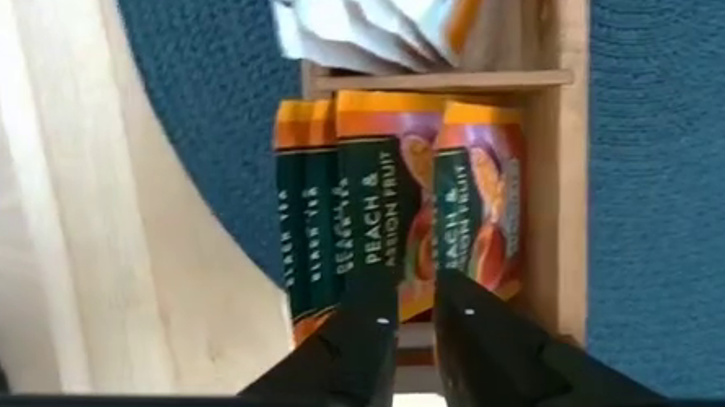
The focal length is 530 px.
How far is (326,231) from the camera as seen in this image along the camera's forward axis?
128 mm

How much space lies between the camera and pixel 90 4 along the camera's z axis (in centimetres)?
19.4

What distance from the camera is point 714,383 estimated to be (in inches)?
7.95

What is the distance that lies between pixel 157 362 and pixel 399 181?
13.8cm

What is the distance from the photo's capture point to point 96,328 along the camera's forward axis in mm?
210

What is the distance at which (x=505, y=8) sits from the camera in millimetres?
175

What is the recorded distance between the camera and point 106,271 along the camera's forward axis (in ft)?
0.679

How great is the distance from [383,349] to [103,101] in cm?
17.3

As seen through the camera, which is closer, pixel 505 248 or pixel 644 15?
pixel 505 248

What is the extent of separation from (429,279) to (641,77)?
11.8 cm

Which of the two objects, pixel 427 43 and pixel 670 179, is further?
pixel 670 179

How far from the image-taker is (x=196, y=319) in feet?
0.684

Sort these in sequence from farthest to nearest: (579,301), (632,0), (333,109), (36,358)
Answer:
(36,358)
(632,0)
(579,301)
(333,109)

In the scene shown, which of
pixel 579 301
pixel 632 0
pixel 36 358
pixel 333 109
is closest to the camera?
pixel 333 109

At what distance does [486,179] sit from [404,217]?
0.098 feet

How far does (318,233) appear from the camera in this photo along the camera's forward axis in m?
0.128

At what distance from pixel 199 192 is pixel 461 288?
136 mm

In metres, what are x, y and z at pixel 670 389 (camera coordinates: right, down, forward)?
(0.121, 0.073, 0.203)

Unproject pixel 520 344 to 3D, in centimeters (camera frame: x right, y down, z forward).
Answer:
(2.1, 1.9, 7.0)

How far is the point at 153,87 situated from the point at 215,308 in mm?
88

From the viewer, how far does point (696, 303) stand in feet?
0.652

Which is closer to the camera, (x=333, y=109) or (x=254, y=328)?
(x=333, y=109)

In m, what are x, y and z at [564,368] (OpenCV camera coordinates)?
(0.024, 0.020, 0.063)
